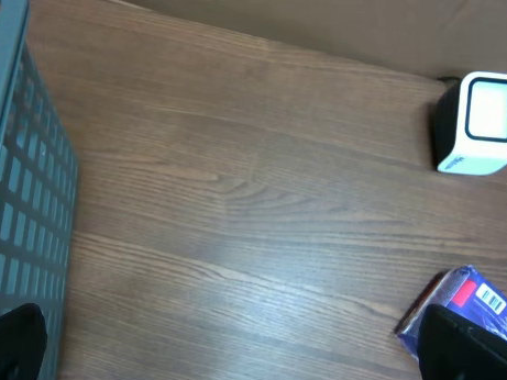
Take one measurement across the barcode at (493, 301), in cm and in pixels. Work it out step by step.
Physical size ≈ 3.4 cm
Edges: (479, 288), (502, 309)
Size in the image = √((502 − 479)² + (309 − 288)²) = 31 px
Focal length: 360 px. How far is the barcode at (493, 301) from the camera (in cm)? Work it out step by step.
Distance = focal length × physical size ÷ size in the image = 360 × 3.4 ÷ 31 = 39.5 cm
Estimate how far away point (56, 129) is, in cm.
37.1
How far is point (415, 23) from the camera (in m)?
0.504
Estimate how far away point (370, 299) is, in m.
0.463
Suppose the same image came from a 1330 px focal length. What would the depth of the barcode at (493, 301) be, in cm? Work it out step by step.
Distance = focal length × physical size ÷ size in the image = 1330 × 3.4 ÷ 31 = 145.9 cm
